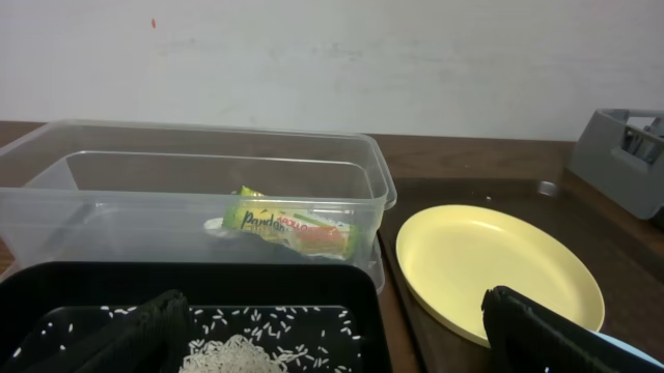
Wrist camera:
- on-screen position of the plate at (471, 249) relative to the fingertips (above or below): Above.
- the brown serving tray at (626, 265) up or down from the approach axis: Down.
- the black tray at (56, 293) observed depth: 25.8 cm.
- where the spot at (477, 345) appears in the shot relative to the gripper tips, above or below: Below.
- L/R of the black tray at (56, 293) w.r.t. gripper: Left.
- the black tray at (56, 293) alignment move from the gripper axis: 21.4 cm left; 11.5 cm down.
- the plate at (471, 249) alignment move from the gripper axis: 14.7 cm right; 14.6 cm down.
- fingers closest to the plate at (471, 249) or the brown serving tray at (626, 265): The plate.
